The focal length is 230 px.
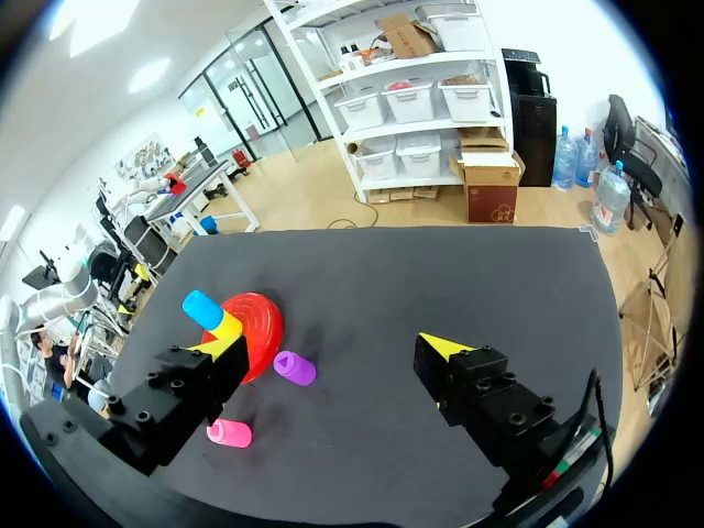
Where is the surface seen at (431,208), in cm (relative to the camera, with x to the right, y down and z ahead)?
(65.4, -34.6, 153.4)

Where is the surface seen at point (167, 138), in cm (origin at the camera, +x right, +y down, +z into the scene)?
(-334.9, -233.3, 317.4)

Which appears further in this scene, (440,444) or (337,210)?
(337,210)

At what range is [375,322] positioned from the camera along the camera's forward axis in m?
0.305

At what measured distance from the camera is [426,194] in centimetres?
158.4

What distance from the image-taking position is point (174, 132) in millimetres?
3250

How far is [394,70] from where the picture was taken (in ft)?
4.029

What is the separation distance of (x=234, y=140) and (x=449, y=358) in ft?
16.194

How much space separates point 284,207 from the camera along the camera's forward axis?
2.335m

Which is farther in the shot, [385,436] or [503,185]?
[503,185]

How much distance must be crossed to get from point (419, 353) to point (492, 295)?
0.751 ft

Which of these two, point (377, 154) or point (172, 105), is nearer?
point (377, 154)

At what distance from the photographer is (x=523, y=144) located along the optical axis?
101.0cm

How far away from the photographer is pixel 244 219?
8.192ft

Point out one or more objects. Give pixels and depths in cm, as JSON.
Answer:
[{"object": "purple cylinder", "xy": [293, 367], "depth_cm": 24.7}]

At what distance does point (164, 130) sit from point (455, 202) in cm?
497.3

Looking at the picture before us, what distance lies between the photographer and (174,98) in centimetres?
295.3

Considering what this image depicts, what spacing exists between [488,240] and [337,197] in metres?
1.849
